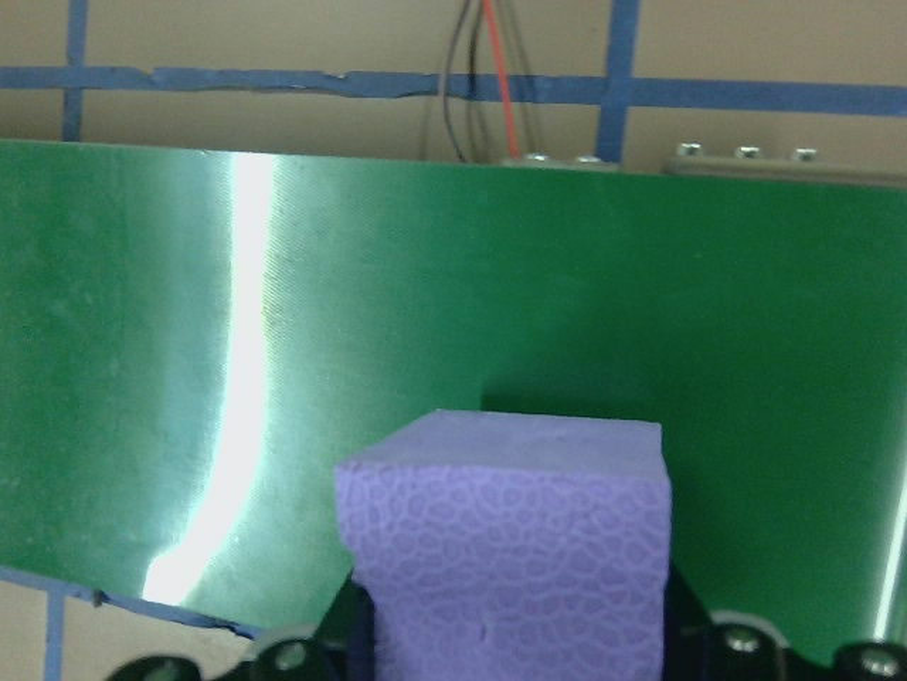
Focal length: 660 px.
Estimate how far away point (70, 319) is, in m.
0.216
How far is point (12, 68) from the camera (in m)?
0.299
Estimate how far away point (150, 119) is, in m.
0.283
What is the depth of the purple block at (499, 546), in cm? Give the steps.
Real size ≈ 6.1 cm
Edges: (347, 546), (668, 546)
Size in the image = 668 - 347 = 321 px
Distance from the camera = focal length * real size / size in the image = 660 * 6.1 / 321 = 12.5 cm
